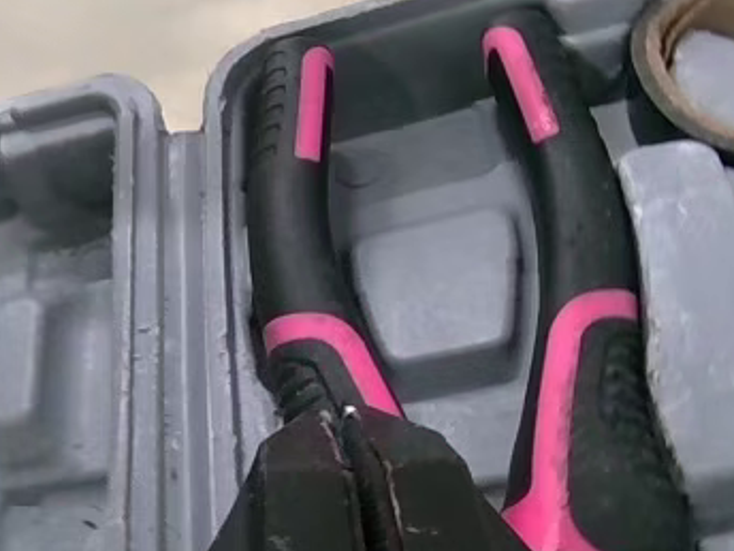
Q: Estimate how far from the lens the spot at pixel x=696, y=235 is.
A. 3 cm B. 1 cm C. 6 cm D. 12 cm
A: D
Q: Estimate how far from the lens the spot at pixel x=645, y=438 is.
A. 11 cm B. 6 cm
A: A
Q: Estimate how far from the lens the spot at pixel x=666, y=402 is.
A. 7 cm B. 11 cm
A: B
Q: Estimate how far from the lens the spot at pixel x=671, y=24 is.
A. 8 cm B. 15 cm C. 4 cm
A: B
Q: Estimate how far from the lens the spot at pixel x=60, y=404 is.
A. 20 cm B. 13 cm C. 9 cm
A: B
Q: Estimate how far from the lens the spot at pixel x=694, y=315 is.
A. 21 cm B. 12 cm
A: B
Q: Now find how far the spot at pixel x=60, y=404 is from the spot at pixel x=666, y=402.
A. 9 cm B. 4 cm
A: A
